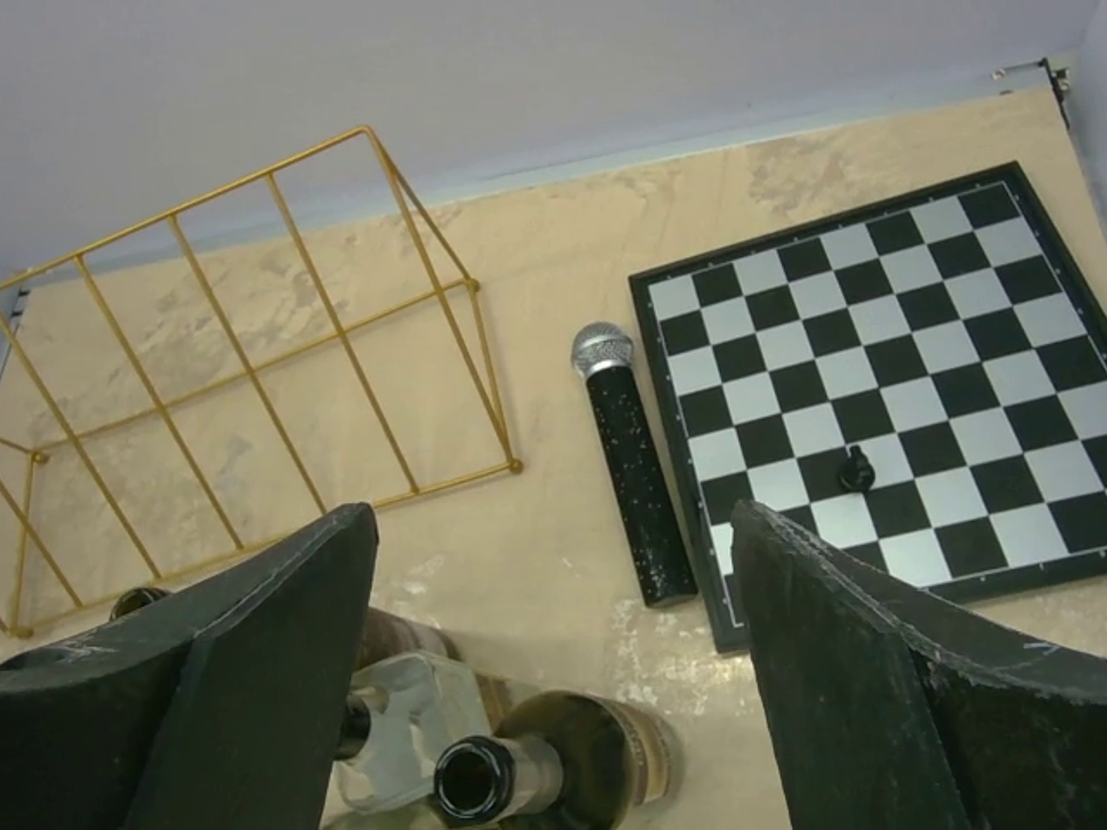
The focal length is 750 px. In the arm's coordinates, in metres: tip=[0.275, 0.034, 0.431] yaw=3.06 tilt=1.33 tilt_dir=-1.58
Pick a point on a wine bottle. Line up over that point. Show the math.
Wine bottle: pixel (575, 765)
Going straight down, the gripper lands at: (738, 755)
Gap right in the image ≈ -0.057 m
Gap up in the image ≈ -0.020 m
Image right, in the arm's axes = (cos(yaw), sin(yaw)) = (cos(3.06), sin(3.06)) = (-0.997, 0.082)
Image up, in the arm's axes = (-sin(yaw), cos(yaw)) = (-0.082, -0.997)
Move = gap right * image right + gap up * image up = -0.057 * (-0.997, 0.082) + (-0.020) * (-0.082, -0.997) = (0.058, 0.015) m
Goal = tip + move = (0.275, 0.034) + (0.058, 0.015) = (0.333, 0.049) m
Length of the move = sqrt(0.058^2 + 0.015^2) = 0.060 m
Lined up to begin with (within 0.02 m)? 0.060 >= 0.02, so no
